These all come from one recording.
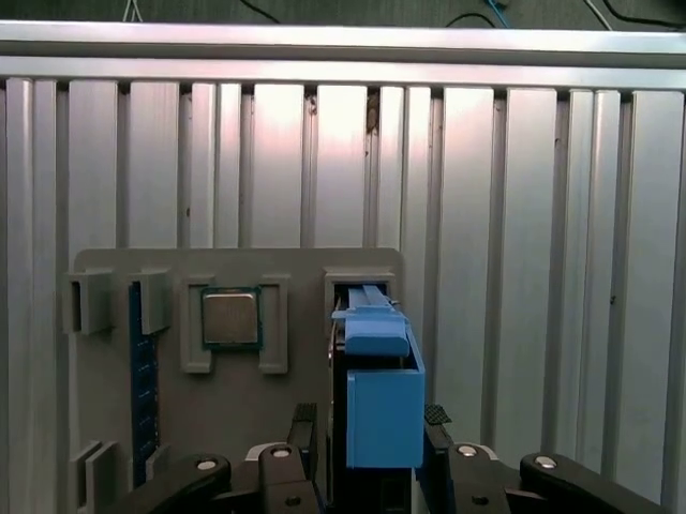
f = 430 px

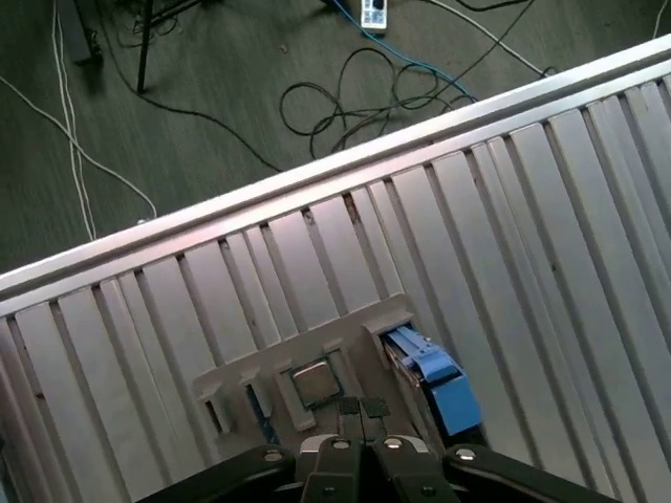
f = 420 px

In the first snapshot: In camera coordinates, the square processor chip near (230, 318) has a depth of 25.3 centimeters.
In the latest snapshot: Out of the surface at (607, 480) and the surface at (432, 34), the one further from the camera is the surface at (432, 34).
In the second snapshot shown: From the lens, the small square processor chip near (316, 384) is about 35.4 centimeters away.
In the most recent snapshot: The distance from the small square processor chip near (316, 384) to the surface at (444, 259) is 16.0 centimeters.
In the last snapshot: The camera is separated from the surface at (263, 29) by 122.3 centimeters.
